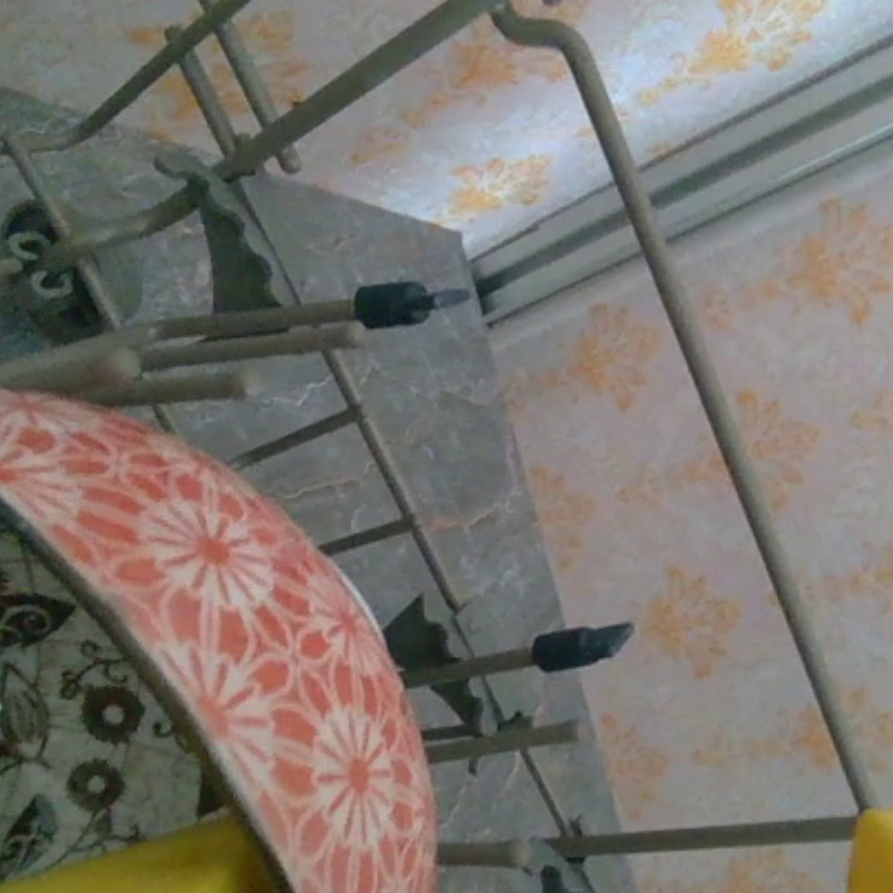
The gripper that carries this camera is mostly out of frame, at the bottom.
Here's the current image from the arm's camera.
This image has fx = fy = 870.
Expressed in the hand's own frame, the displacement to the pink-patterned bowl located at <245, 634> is 3.1 centimeters left, 2.8 centimeters up and 0.0 centimeters back.
